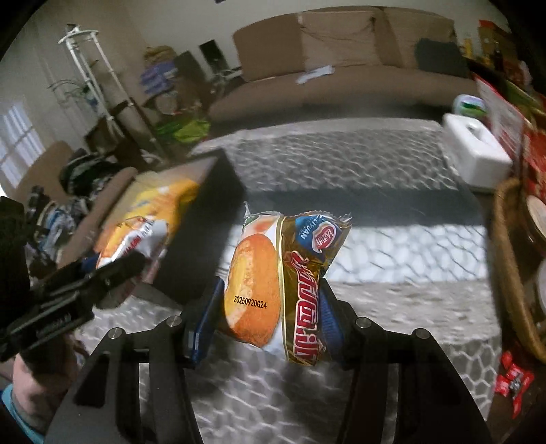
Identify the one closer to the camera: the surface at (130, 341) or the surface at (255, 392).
the surface at (130, 341)
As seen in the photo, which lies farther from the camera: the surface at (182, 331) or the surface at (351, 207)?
the surface at (351, 207)
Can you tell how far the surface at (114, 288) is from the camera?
13.0 cm
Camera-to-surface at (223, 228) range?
36.8 cm
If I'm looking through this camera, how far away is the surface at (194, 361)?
6.3 cm
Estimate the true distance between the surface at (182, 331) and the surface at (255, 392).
21.5 cm
